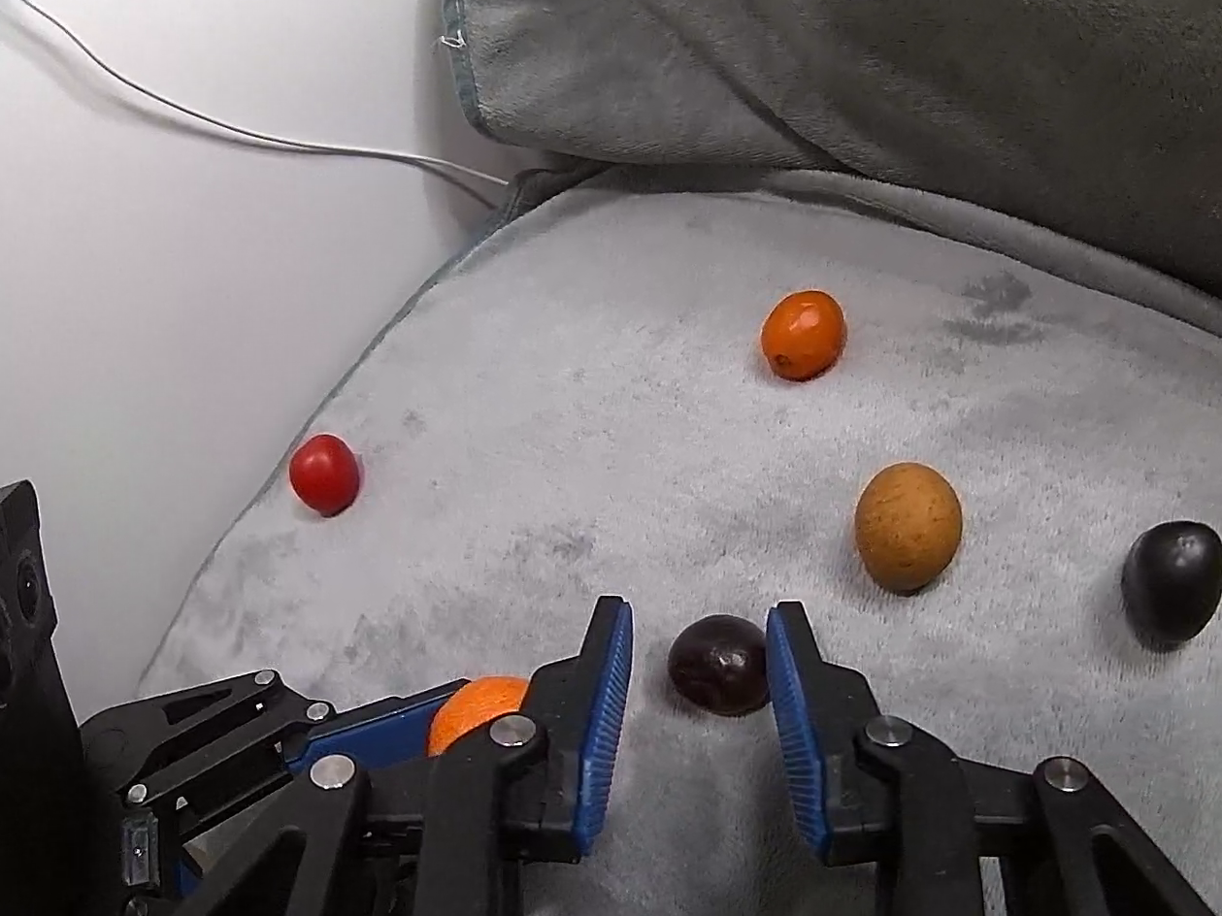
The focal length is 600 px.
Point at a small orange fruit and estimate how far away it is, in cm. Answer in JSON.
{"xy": [802, 336], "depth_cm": 17.0}
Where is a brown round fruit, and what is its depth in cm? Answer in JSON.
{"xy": [910, 526], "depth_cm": 12.0}
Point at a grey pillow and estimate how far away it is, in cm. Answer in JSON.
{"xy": [932, 9], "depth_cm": 12.5}
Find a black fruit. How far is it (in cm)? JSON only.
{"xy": [1173, 580], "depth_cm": 8.8}
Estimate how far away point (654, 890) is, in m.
0.11
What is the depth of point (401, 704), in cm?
13.5
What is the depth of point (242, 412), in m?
0.26
